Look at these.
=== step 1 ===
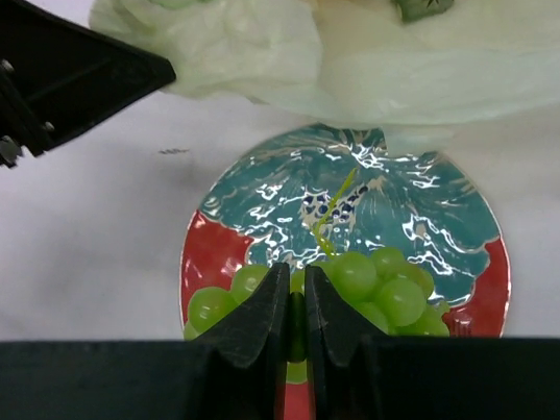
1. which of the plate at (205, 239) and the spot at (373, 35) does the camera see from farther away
the spot at (373, 35)
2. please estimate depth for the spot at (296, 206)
296 millimeters
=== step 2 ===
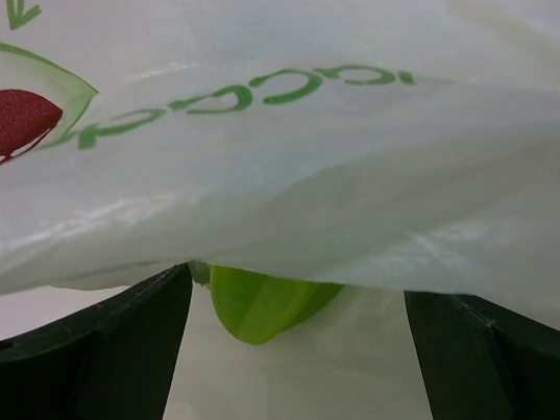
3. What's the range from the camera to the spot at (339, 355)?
187 millimeters
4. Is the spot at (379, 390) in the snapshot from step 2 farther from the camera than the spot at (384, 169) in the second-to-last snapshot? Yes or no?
no
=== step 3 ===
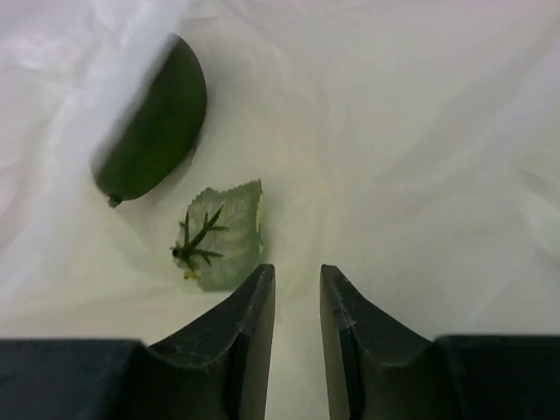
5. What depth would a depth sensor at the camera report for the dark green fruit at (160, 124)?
229 millimeters
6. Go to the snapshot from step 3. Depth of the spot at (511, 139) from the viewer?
158 millimeters
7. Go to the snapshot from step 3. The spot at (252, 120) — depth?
232 millimeters
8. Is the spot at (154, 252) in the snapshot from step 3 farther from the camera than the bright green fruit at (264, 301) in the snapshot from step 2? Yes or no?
yes
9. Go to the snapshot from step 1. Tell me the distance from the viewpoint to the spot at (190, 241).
291 millimeters
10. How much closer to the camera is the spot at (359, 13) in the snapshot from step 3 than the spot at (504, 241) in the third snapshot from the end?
48 millimeters
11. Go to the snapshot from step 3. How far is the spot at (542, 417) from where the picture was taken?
29 millimeters
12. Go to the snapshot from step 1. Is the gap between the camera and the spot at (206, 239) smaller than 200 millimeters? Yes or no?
no
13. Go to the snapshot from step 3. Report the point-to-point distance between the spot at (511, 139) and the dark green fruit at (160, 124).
173 millimeters
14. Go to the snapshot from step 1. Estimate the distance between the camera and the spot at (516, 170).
280 millimeters
